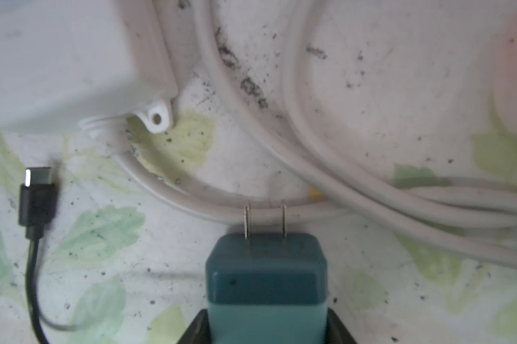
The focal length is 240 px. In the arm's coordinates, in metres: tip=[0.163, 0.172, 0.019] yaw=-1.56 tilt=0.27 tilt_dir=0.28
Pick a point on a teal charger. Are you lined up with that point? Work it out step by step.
Teal charger: pixel (266, 270)
Spot straight below the gripper: (262, 322)
Offset right in the picture: about 0.002 m
Offset up in the picture: about 0.028 m
Picture right, in the arm's axes = (cos(yaw), sin(yaw)) = (cos(-1.56), sin(-1.56)) = (0.011, -1.000)
Picture up, in the arm's axes = (-sin(yaw), cos(yaw)) = (1.000, 0.011)
Move = offset right * picture right + offset up * picture up = 0.002 * (0.011, -1.000) + 0.028 * (1.000, 0.011) = (0.028, -0.002) m
Target = tip + move = (0.163, 0.172) + (0.028, -0.002) = (0.191, 0.170) m
Distance to move = sqrt(0.028^2 + (-0.002)^2) = 0.028 m
Lined up (within 0.02 m)? 0.028 >= 0.02, so no
